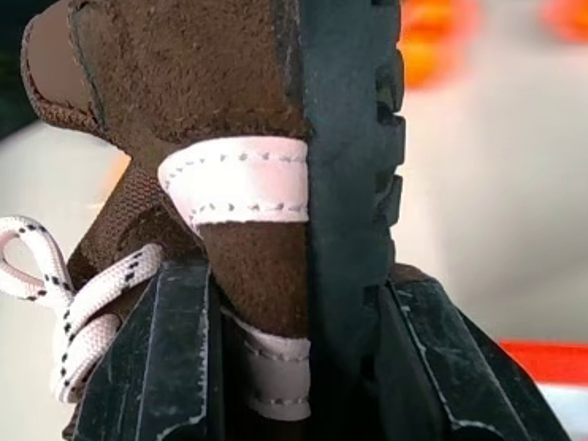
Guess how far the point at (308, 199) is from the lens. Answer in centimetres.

7.9cm

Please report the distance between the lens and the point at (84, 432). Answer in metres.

0.060m

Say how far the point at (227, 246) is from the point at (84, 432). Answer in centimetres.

3.0cm

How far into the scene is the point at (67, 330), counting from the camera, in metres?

0.099m

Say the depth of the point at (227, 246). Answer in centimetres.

8.0cm

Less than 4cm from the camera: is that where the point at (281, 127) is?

no

